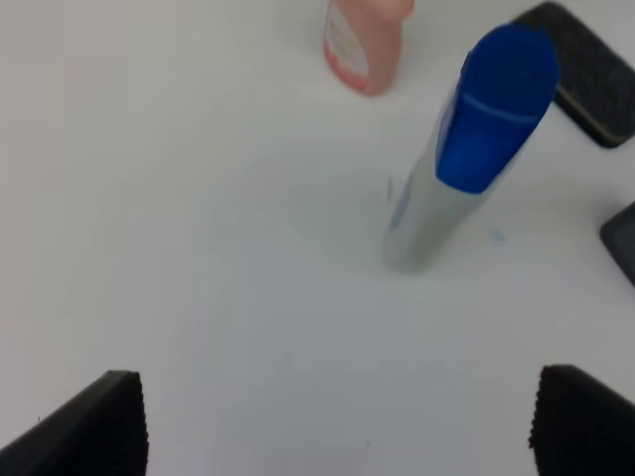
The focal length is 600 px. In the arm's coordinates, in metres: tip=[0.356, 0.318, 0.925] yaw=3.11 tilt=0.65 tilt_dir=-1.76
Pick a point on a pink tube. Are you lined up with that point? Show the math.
Pink tube: pixel (361, 46)
Going straight down, the gripper lands at: (284, 389)
Offset right in the picture ≈ 0.044 m
Offset up in the picture ≈ 0.193 m
Picture right, in the arm's axes = (cos(yaw), sin(yaw)) = (cos(3.11), sin(3.11)) = (-1.000, 0.032)
Picture up, in the arm's axes = (-sin(yaw), cos(yaw)) = (-0.032, -1.000)
Move = offset right × picture right + offset up × picture up = 0.044 × (-1.000, 0.032) + 0.193 × (-0.032, -1.000) = (-0.050, -0.192) m
Target = tip + move = (0.356, 0.318) + (-0.050, -0.192) = (0.306, 0.126) m
Length of the move = √((-0.050)² + (-0.192)²) = 0.198 m
Lined up (within 0.02 m)? 0.198 ≥ 0.02, so no
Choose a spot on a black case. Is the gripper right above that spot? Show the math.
Black case: pixel (584, 68)
Going straight down, the gripper lands at: (284, 389)
Offset right in the picture ≈ 0.191 m
Offset up in the picture ≈ 0.196 m
Picture right, in the arm's axes = (cos(yaw), sin(yaw)) = (cos(3.11), sin(3.11)) = (-1.000, 0.032)
Picture up, in the arm's axes = (-sin(yaw), cos(yaw)) = (-0.032, -1.000)
Move = offset right × picture right + offset up × picture up = 0.191 × (-1.000, 0.032) + 0.196 × (-0.032, -1.000) = (-0.197, -0.190) m
Target = tip + move = (0.356, 0.318) + (-0.197, -0.190) = (0.159, 0.128) m
Length of the move = √((-0.197)² + (-0.190)²) = 0.274 m
Lined up (within 0.02 m)? 0.274 ≥ 0.02, so no
